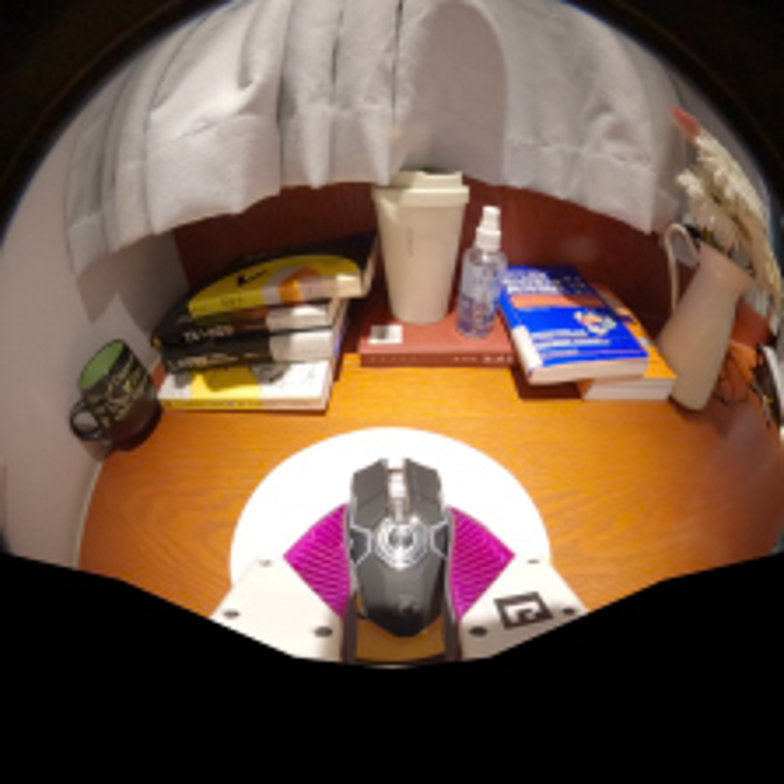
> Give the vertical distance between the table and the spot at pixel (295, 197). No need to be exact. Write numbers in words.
one hundred fifty-nine millimetres
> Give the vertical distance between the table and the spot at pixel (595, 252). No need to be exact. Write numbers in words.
ninety-four millimetres
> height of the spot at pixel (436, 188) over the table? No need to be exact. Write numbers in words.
one hundred seventy-six millimetres
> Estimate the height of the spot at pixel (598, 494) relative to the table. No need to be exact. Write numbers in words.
zero millimetres
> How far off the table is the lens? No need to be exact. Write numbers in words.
two hundred fifteen millimetres
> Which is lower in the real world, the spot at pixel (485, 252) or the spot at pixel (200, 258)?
the spot at pixel (200, 258)
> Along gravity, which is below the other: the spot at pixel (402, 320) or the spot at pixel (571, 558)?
the spot at pixel (571, 558)
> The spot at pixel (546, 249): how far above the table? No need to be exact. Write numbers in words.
eighty-three millimetres
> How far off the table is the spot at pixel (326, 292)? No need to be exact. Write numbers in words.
eighty-five millimetres
